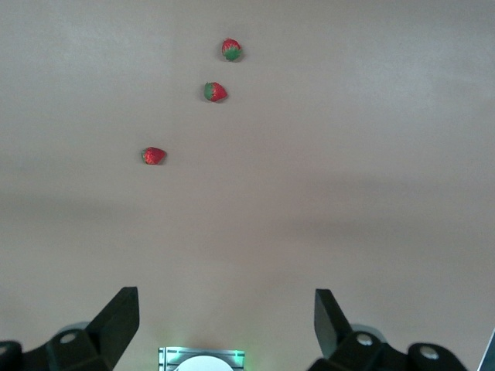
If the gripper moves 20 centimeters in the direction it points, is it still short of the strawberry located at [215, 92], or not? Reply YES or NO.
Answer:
YES
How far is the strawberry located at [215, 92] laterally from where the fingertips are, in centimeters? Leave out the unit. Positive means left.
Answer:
4.3
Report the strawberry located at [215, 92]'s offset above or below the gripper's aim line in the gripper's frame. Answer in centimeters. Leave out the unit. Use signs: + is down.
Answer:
-17.8
